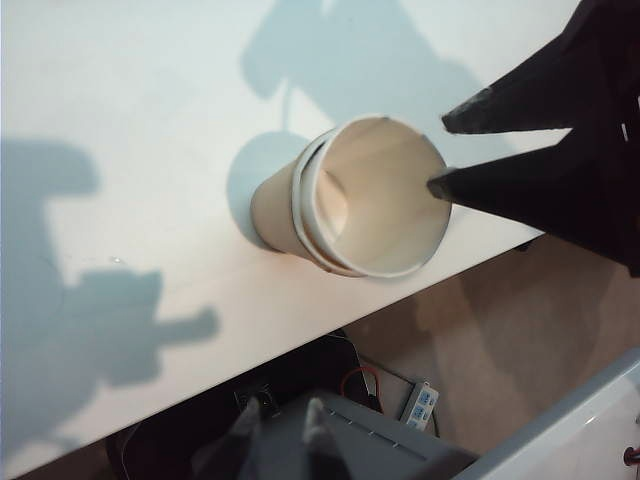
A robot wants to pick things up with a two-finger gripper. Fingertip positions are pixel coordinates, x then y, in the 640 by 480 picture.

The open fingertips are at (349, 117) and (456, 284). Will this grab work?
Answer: No

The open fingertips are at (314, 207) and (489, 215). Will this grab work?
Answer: Yes

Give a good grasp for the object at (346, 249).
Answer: [[325, 284], [465, 220]]

